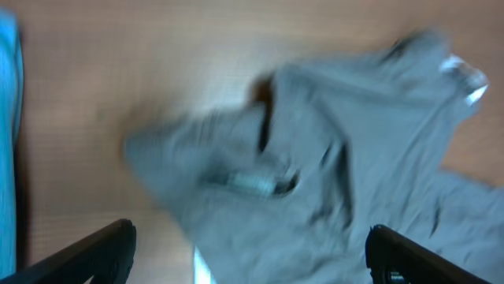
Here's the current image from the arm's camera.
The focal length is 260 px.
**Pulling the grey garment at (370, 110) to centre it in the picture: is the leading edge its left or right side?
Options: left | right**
left

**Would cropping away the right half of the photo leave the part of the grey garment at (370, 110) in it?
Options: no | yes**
no

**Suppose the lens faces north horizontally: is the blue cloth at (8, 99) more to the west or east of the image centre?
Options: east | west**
west

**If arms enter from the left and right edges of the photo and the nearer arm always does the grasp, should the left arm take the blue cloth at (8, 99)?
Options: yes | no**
yes

